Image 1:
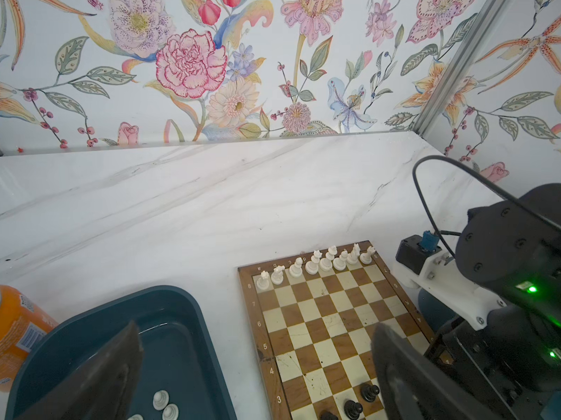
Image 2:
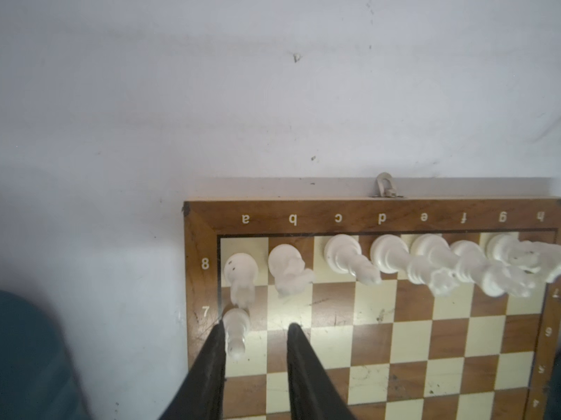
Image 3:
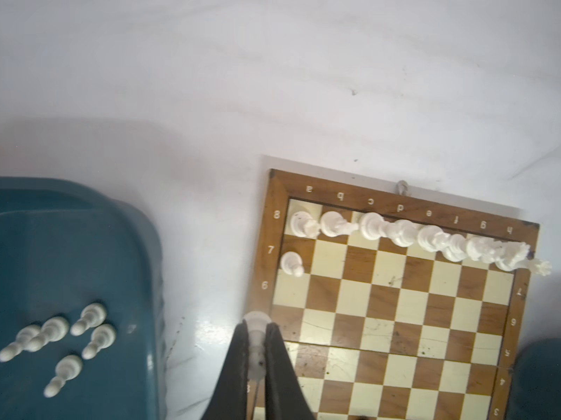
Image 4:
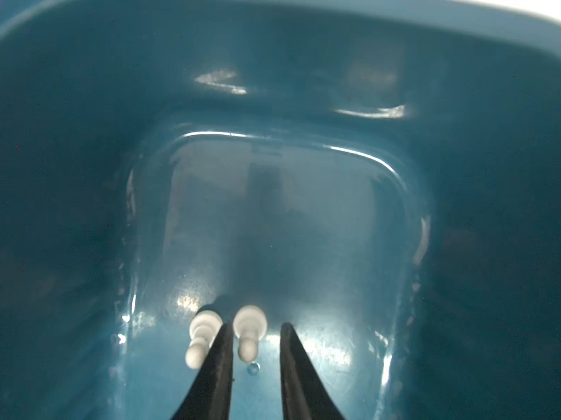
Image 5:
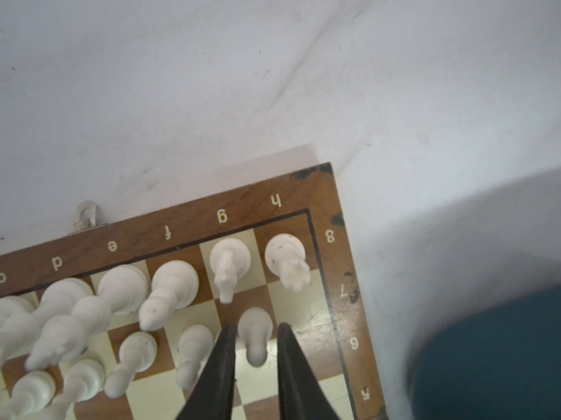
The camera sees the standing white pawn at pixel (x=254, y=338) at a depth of 10 cm.
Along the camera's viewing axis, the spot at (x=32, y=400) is 9 cm out.
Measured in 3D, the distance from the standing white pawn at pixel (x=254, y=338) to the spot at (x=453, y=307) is 12 cm.
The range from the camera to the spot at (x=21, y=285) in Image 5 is 10 cm.
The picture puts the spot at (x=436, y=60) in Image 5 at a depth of 13 cm.
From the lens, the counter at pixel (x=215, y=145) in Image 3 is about 18 cm away.
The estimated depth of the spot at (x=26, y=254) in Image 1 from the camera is 32 cm.
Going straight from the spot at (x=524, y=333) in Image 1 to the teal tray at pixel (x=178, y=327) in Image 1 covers 33 cm.
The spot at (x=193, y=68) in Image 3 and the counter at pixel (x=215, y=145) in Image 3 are 6 cm apart.
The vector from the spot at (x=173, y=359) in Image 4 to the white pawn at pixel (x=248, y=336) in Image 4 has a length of 4 cm.
